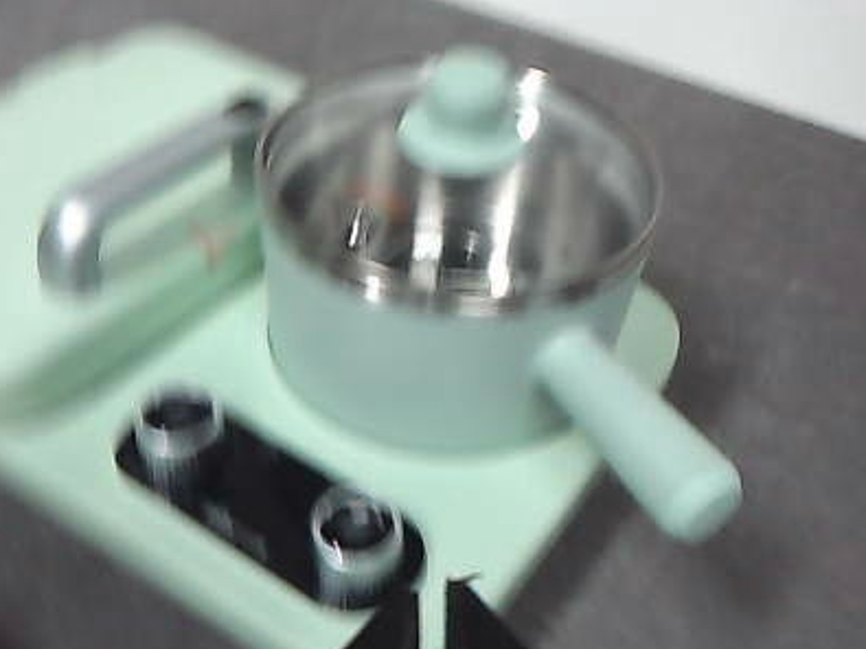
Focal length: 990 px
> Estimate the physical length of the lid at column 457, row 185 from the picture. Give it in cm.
14.9 centimetres
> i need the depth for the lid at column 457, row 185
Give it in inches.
14.3 inches
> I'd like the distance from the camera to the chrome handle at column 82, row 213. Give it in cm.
38.0 centimetres
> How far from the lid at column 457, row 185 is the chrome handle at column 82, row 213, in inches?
5.7 inches
